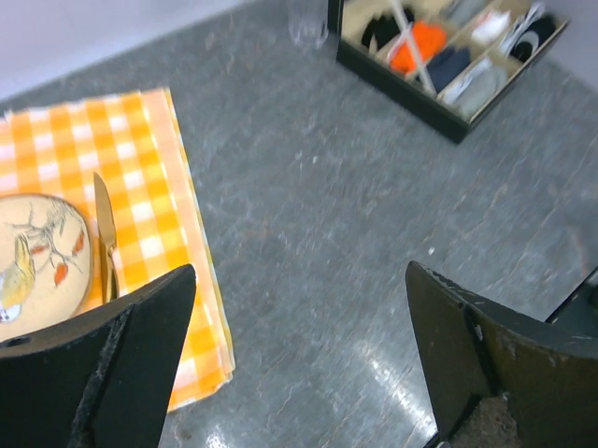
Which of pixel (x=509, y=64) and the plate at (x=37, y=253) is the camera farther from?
Pixel (x=509, y=64) is farther.

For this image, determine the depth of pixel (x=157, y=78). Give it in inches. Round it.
I'd say 23 inches.

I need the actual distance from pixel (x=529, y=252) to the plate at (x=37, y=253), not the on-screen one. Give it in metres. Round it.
roughly 0.62 metres

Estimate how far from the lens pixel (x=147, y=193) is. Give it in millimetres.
About 480 millimetres.

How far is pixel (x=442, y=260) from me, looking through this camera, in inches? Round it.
Somewhere near 19 inches.

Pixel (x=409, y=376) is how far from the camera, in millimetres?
407 millimetres, roughly.

